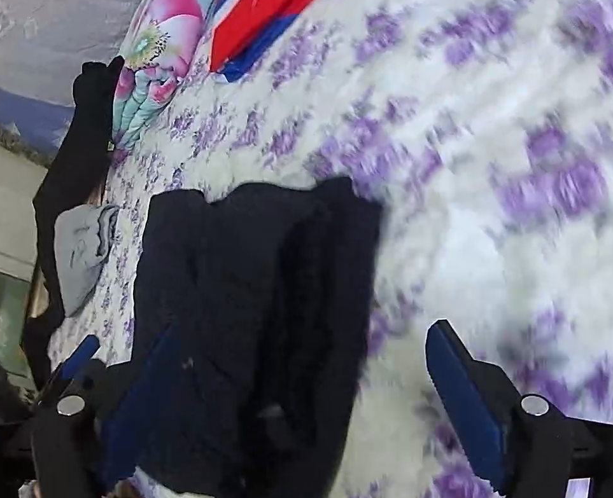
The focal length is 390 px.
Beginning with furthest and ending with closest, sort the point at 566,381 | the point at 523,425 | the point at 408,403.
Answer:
the point at 408,403 → the point at 566,381 → the point at 523,425

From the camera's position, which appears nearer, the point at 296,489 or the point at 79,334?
the point at 296,489

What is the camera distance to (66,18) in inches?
32.19

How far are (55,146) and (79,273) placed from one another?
1250mm

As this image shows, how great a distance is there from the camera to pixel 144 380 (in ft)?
0.276

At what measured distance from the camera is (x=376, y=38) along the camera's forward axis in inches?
8.82

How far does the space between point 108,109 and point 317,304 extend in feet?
2.401

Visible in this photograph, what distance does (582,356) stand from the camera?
0.319 ft

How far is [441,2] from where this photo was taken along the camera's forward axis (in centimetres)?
18.7

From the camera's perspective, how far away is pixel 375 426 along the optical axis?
0.488ft

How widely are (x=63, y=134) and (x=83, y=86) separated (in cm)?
97.3

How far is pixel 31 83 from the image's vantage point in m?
1.032

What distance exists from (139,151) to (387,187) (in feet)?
2.026

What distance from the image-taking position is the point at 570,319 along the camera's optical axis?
0.339 feet

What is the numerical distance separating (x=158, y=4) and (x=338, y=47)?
499mm

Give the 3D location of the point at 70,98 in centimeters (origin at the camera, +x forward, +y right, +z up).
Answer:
(115.0, -85.1, 52.9)

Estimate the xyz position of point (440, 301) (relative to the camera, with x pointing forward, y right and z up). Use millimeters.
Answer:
(144, 51, -20)

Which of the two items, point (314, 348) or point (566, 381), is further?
point (314, 348)

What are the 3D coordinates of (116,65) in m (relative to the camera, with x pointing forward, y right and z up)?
(0.668, -0.389, 0.369)

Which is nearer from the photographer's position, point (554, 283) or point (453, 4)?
point (554, 283)

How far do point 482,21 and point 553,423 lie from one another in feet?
0.602

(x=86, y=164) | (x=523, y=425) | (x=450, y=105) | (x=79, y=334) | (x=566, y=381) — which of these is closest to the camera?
(x=523, y=425)

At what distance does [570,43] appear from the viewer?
12.0 centimetres
